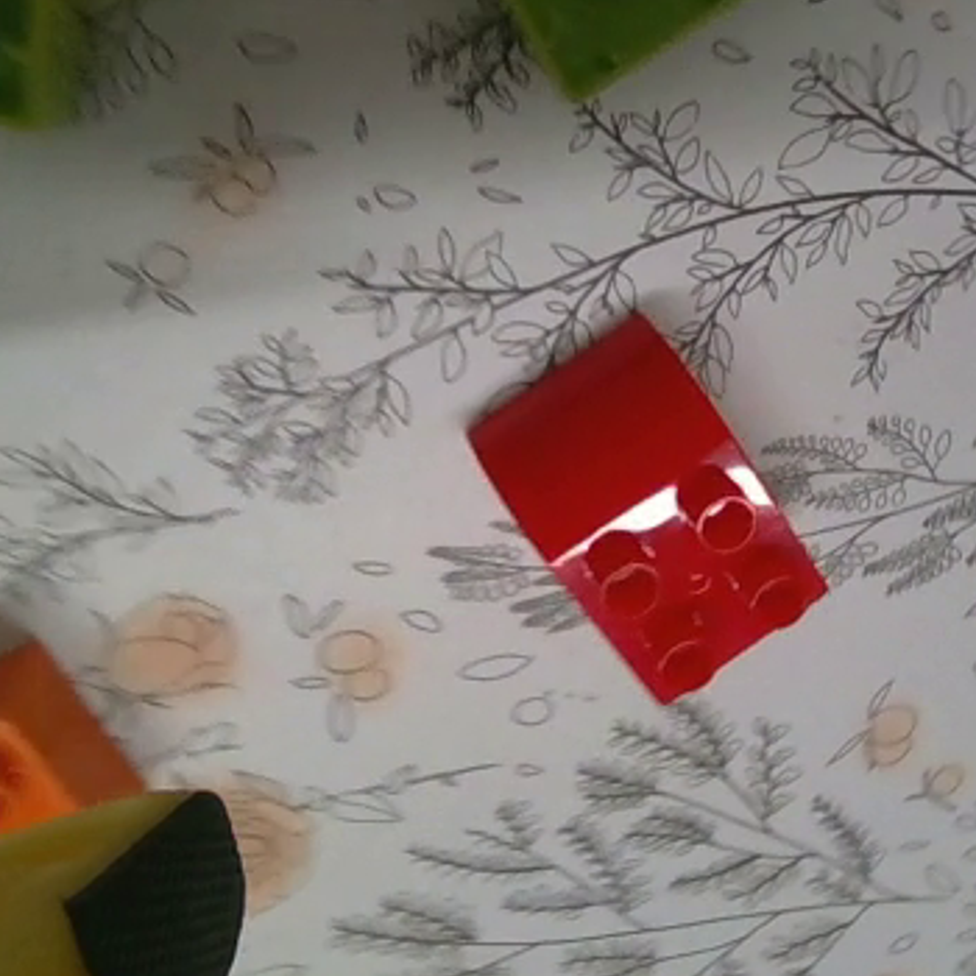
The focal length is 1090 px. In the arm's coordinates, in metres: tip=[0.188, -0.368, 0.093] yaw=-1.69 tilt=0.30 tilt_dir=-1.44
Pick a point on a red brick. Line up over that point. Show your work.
Red brick: at (651, 508)
Going straight down, the gripper lands at: (525, 532)
Offset right in the image ≈ 0.018 m
Offset up in the image ≈ 0.002 m
Image right, in the arm's axes = (cos(yaw), sin(yaw)) = (cos(-1.69), sin(-1.69)) = (-0.119, -0.993)
Image up, in the arm's axes = (-sin(yaw), cos(yaw)) = (0.993, -0.119)
Move = offset right · image right + offset up · image up = 0.018 · (-0.119, -0.993) + 0.002 · (0.993, -0.119) = (0.000, -0.018) m
New position = tip + move = (0.188, -0.368) + (0.000, -0.018) = (0.188, -0.386) m
Length of the move = √(0.000² + (-0.018)²) = 0.018 m
Lined up to begin with (within 0.02 m)? 0.018 < 0.02, so yes
